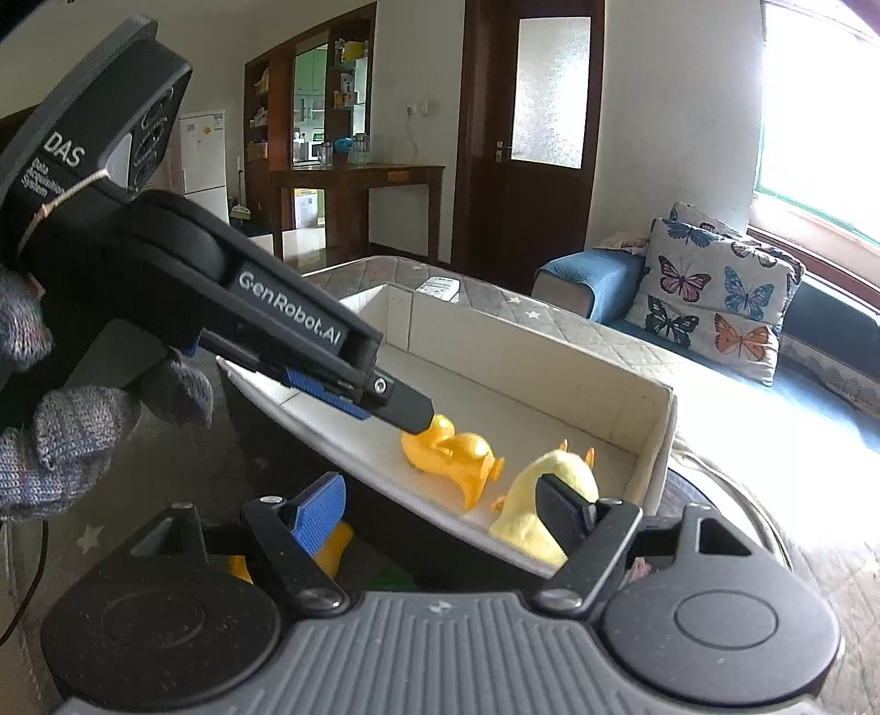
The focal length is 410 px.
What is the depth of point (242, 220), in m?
4.00
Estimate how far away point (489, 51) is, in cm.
182.3
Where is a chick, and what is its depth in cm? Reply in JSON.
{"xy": [521, 513], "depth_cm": 18.8}
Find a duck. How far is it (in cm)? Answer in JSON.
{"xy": [457, 454], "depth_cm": 24.7}
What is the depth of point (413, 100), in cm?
217.2
